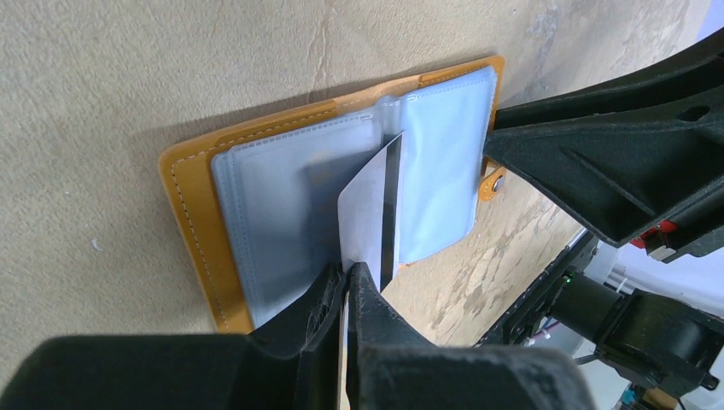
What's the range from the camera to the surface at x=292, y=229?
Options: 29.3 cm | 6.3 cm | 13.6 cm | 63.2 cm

13.6 cm

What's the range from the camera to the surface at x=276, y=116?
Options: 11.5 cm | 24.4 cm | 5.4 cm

11.5 cm

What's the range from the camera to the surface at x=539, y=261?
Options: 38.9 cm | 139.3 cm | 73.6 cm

38.9 cm

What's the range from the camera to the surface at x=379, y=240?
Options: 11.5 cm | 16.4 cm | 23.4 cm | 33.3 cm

16.4 cm

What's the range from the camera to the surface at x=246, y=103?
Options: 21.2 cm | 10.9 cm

10.9 cm

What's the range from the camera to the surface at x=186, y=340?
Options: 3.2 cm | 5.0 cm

3.2 cm

